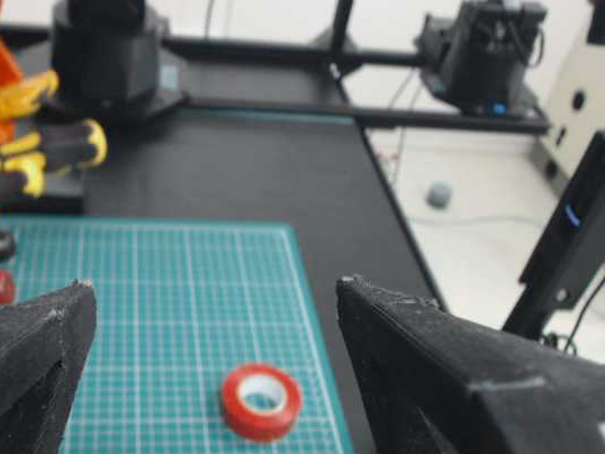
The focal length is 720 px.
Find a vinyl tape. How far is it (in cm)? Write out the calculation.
Pixel: (259, 424)
Endpoints: (222, 390), (297, 415)
Size in the image = √((297 - 222)² + (415 - 390)²) = 79 px
True size ≈ 6.0 cm
Depth = focal length × true size / size in the image = 720 × 6.0 / 79 = 54.7 cm
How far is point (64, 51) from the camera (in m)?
0.805
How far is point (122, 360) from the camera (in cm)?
57.7
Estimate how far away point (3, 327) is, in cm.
12.4
